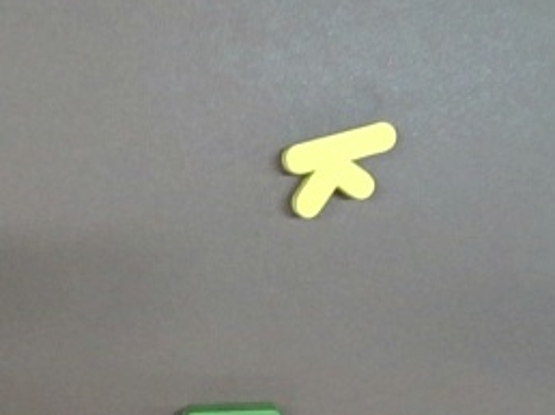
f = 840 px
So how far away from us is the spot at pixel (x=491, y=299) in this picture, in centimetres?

about 27cm

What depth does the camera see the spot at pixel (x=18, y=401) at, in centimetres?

about 25cm

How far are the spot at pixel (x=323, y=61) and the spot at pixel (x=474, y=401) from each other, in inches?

about 5in

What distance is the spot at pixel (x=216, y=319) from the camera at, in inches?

about 10in

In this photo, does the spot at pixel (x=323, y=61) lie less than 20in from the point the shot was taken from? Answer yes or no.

yes

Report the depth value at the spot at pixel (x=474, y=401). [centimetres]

about 28cm

